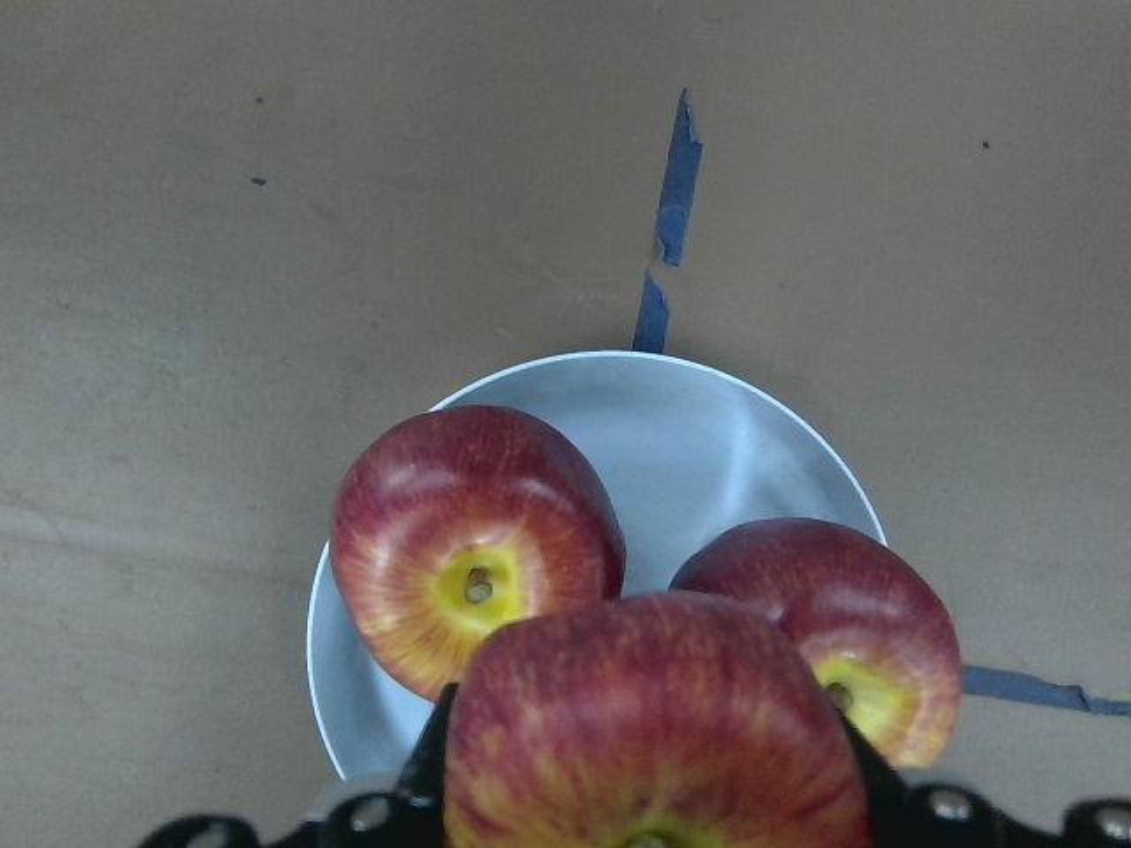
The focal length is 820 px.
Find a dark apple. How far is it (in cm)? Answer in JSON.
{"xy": [478, 525], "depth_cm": 19.0}
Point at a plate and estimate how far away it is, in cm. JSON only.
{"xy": [697, 454], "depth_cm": 25.7}
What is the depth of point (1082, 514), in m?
0.27
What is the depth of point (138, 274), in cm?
25.0
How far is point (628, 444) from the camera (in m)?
0.26
